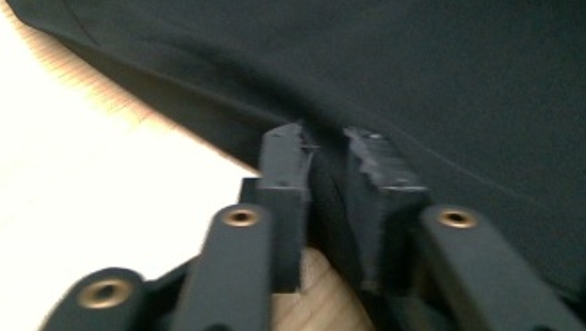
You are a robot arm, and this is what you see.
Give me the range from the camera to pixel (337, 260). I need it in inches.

3.8

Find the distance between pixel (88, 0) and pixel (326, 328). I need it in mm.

145

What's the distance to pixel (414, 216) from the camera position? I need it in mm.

76

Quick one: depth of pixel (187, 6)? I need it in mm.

157

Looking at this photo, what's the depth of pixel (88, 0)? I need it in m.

0.145

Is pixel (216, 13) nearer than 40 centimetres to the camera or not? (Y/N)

Y

